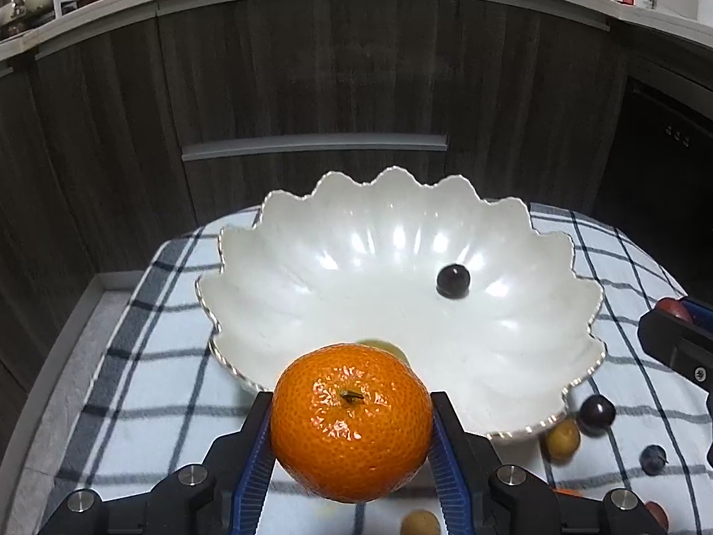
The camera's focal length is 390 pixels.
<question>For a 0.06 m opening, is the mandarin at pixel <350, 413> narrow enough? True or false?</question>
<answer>true</answer>
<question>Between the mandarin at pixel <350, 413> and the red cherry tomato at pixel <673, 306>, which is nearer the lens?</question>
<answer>The mandarin, by the look of it.</answer>
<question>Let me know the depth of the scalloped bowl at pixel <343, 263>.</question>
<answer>The camera is 35.4 cm from the scalloped bowl at pixel <343, 263>.</answer>
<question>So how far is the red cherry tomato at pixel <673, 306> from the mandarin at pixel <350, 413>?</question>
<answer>I get 13.5 cm.</answer>
